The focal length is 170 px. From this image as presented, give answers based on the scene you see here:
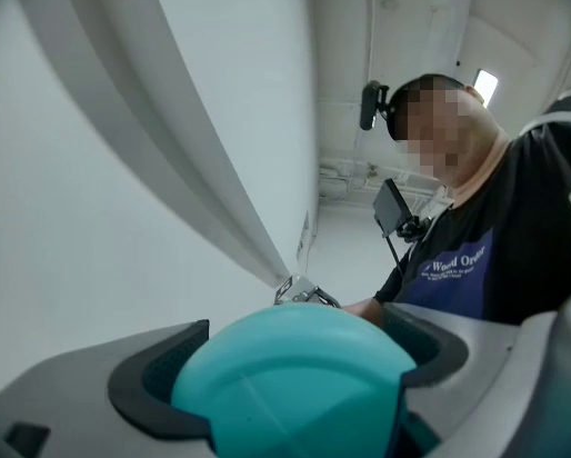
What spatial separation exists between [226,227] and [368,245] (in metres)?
2.426

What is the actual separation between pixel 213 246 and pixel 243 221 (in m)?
0.178

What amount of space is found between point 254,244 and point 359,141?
1.921m

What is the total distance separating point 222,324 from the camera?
820 mm

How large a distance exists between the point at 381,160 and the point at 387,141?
312 mm

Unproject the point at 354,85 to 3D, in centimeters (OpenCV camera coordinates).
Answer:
(67.0, -142.8, 126.6)

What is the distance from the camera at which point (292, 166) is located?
1032 millimetres

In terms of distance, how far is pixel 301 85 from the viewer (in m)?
0.876

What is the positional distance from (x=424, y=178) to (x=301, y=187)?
6.848 feet

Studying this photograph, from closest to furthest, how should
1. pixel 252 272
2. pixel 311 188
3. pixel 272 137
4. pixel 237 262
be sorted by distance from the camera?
pixel 272 137 → pixel 237 262 → pixel 252 272 → pixel 311 188

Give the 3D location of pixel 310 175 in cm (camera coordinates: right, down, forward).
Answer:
(26.0, -56.9, 170.0)

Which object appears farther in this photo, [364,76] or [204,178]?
[364,76]

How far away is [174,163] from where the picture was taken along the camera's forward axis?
0.437 meters

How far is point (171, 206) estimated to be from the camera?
0.461 metres

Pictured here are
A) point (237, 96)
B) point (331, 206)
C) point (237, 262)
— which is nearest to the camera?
point (237, 96)

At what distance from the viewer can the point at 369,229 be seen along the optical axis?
2.660 meters

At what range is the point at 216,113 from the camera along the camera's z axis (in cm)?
33.1

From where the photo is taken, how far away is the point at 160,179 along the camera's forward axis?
40.4 cm

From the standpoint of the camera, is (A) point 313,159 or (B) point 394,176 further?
(B) point 394,176

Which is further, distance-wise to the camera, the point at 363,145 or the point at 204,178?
the point at 363,145

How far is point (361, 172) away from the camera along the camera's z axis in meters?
2.224

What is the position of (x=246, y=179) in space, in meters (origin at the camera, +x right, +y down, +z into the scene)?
(-0.130, -0.161, 0.530)

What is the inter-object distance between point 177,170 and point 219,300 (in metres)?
0.629
